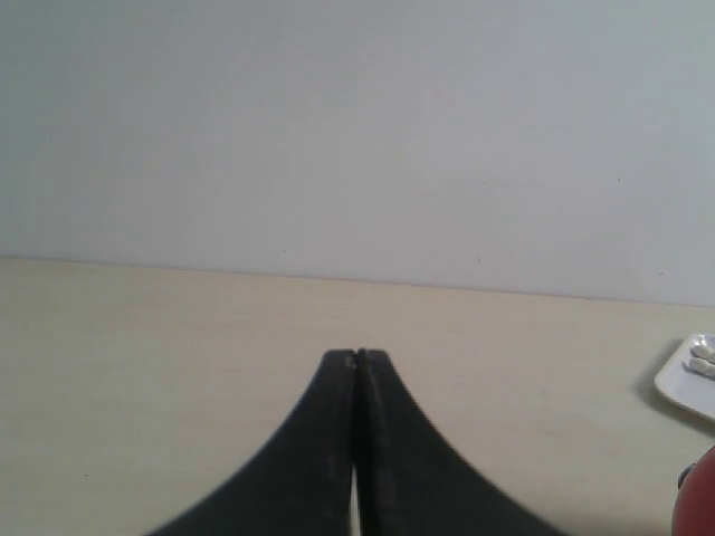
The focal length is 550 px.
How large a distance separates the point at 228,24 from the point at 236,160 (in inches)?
5.77

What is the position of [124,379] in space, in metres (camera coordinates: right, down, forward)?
(-0.198, 0.116, 0.474)

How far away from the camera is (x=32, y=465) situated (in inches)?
14.81

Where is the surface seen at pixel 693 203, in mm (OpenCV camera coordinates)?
(417, -49, 687)

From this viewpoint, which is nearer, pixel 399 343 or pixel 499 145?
pixel 399 343

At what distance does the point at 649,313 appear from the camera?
0.711 m

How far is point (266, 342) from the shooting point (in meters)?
0.552

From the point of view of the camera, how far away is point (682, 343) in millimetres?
628

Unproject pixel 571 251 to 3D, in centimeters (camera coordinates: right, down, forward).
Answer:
(27.5, 1.1, 70.6)

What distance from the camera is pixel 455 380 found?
0.522 metres

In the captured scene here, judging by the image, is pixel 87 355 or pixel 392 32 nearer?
pixel 87 355

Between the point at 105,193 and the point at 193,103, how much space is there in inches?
6.09

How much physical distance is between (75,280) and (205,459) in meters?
0.338

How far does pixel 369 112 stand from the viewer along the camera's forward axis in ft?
2.052

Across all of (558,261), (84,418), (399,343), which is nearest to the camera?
(84,418)

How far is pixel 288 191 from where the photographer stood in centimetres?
66.0

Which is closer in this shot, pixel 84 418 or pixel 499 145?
pixel 84 418

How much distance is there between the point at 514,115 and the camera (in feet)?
2.079

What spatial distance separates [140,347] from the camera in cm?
52.2

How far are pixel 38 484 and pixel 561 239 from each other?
23.55 inches

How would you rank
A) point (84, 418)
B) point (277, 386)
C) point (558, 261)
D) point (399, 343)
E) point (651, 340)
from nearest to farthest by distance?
point (84, 418), point (277, 386), point (399, 343), point (651, 340), point (558, 261)

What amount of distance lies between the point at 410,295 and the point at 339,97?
253 mm

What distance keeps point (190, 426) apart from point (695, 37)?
646 millimetres
